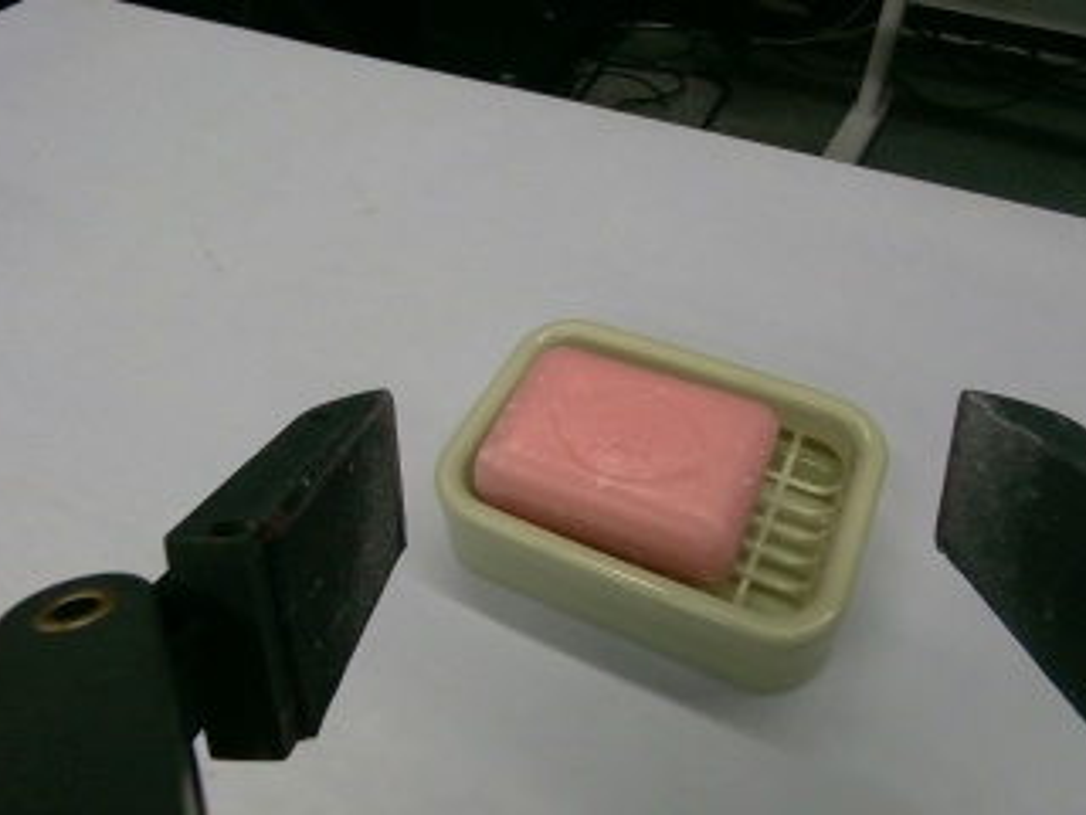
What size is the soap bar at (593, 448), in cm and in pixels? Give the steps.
Actual size ≈ 7.4 cm
Edge pixels: (500, 418), (751, 501)
Apparent size = √((751 - 500)² + (501 - 418)²) = 264 px
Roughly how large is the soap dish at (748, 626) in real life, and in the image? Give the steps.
Actual size ≈ 12.0 cm
Edge pixels: (467, 417), (856, 569)
Apparent size = √((856 - 467)² + (569 - 417)²) = 418 px
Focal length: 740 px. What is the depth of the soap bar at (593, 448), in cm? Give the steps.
Distance = focal length × actual size / apparent size = 740 × 7.4 / 264 = 20.7 cm
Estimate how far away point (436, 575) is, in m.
0.231
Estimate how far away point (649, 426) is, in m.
0.208
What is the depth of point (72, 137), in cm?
39.8
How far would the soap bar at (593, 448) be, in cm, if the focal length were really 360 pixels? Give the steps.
Distance = focal length × actual size / apparent size = 360 × 7.4 / 264 = 10.1 cm
